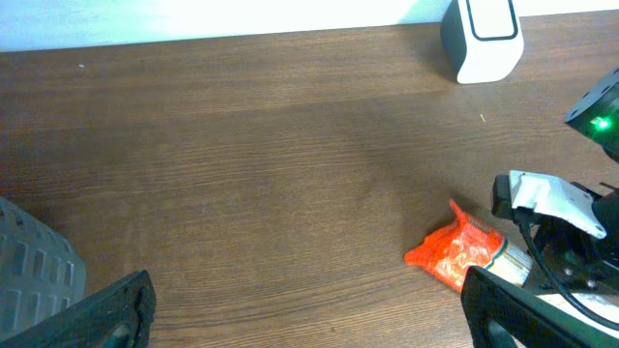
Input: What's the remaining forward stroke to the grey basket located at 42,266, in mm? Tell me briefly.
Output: Roughly 127 mm ahead of the tips.
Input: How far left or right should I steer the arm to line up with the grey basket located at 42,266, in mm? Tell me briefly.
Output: About 223 mm left, I think.
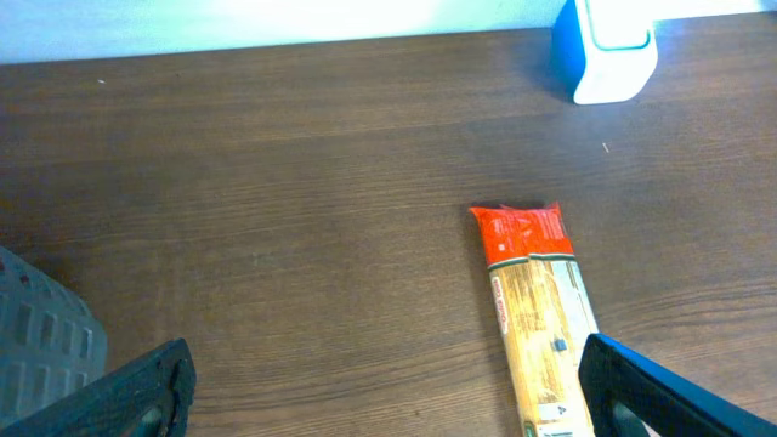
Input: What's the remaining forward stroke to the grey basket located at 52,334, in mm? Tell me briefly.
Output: Roughly 127 mm ahead of the tips.
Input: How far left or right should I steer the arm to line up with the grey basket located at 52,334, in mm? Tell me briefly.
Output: About 224 mm left, I think.
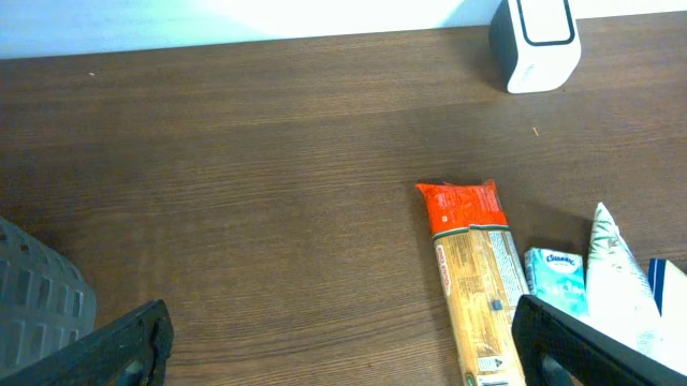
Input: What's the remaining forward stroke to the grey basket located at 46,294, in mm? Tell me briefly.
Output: Roughly 121 mm ahead of the tips.
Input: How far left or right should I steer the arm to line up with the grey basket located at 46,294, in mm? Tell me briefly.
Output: About 215 mm left, I think.
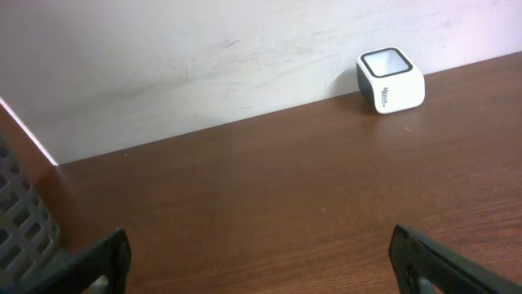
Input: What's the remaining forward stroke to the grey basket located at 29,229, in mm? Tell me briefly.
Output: Roughly 165 mm ahead of the tips.
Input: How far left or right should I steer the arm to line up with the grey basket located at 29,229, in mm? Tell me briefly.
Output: About 275 mm left, I think.
